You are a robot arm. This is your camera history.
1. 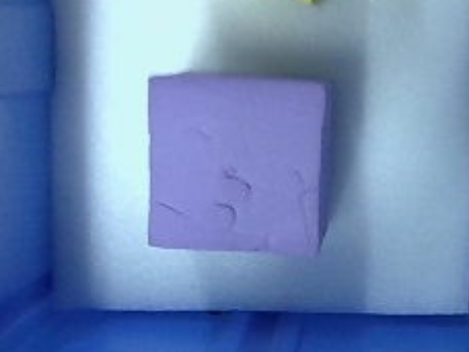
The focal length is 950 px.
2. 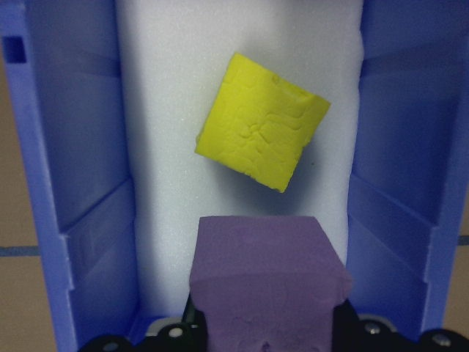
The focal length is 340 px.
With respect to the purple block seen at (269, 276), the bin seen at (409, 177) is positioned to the right in the frame.
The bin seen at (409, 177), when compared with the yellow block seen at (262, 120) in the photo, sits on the right.
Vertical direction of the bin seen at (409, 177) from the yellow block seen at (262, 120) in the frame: down
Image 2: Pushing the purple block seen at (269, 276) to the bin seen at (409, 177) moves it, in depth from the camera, farther
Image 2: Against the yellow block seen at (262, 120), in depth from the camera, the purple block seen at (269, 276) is closer.
